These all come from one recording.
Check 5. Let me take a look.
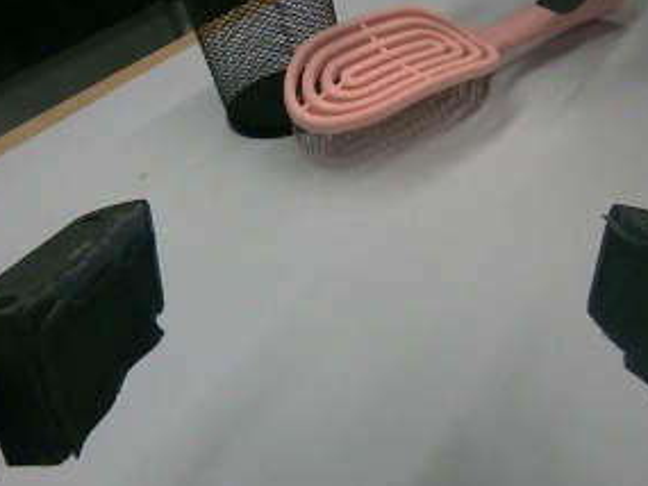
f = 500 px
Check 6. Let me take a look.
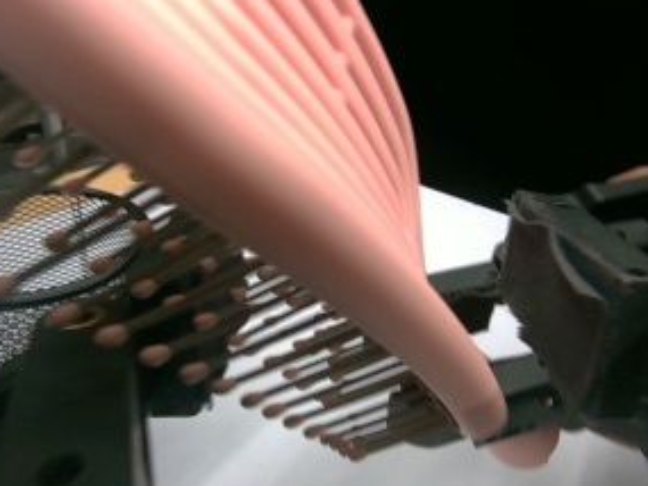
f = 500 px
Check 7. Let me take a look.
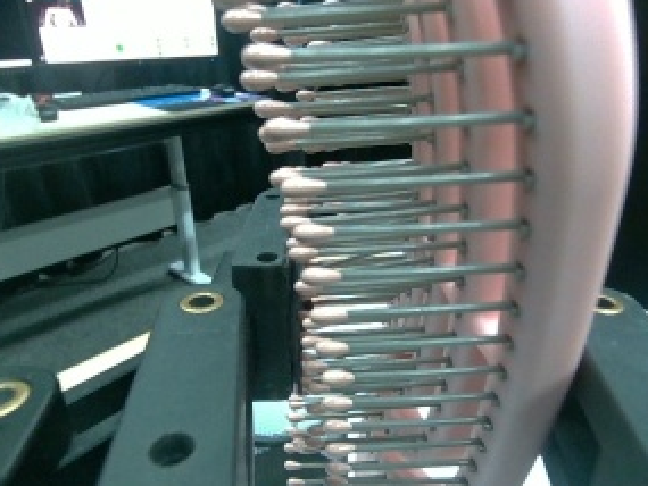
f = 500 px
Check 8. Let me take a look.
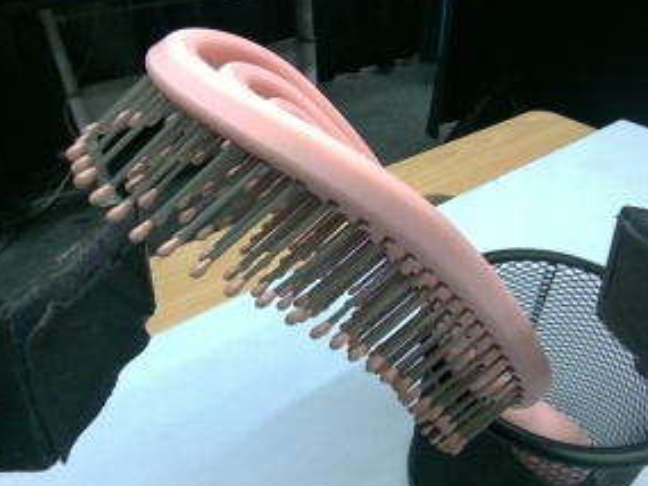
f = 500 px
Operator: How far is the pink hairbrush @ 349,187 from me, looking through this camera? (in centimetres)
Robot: 6.6 cm
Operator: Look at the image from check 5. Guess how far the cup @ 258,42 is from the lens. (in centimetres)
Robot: 26.2 cm
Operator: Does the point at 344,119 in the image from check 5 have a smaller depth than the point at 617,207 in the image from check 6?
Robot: No
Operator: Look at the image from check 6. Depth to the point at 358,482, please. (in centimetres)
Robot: 23.1 cm
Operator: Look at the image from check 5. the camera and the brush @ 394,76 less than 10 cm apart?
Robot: No
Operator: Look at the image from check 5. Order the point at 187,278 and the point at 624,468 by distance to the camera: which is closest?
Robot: The point at 624,468
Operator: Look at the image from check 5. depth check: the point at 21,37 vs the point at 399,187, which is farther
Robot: The point at 21,37
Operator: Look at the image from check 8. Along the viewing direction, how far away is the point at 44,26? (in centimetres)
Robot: 125.5 cm
